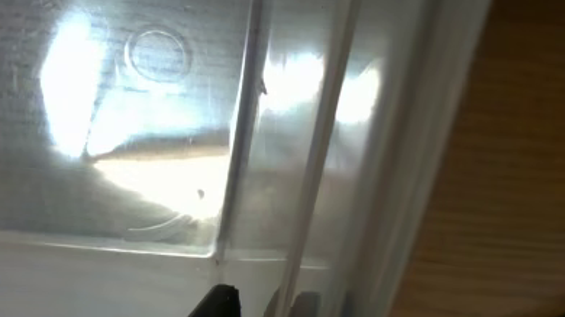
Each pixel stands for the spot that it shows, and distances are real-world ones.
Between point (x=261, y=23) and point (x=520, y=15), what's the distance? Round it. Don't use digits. Seven centimetres.
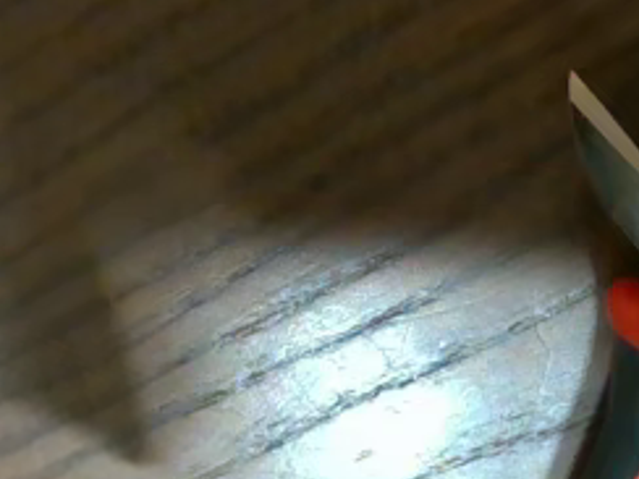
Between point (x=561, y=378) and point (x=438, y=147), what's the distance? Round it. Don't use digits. Three centimetres.
